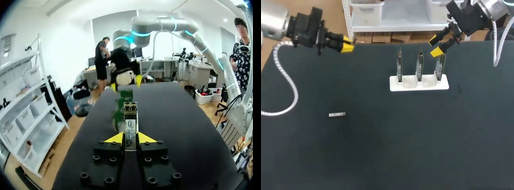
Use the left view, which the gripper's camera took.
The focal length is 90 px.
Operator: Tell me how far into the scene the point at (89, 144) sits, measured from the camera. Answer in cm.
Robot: About 34 cm from the camera.
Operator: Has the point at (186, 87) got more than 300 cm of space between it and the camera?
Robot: no
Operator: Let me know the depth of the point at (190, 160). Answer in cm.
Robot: Looks like 20 cm.
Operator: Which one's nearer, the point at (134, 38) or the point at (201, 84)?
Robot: It looks like the point at (134, 38) is nearer.
